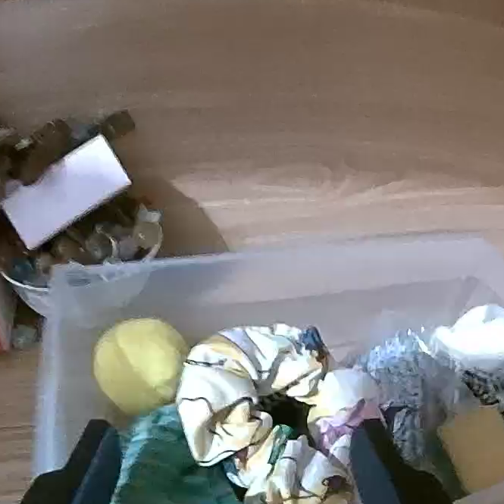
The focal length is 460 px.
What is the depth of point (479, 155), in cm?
38.3
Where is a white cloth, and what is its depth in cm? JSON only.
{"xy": [495, 341], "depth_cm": 20.5}
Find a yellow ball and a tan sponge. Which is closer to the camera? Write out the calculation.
Yellow ball: at (139, 364), depth ≈ 21.5 cm
Tan sponge: at (480, 447), depth ≈ 15.5 cm
Comparison: 15.5 < 21.5
Answer: tan sponge
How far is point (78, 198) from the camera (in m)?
0.246
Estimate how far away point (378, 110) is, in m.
0.336
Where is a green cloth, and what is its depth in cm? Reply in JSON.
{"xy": [161, 489], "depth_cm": 12.2}
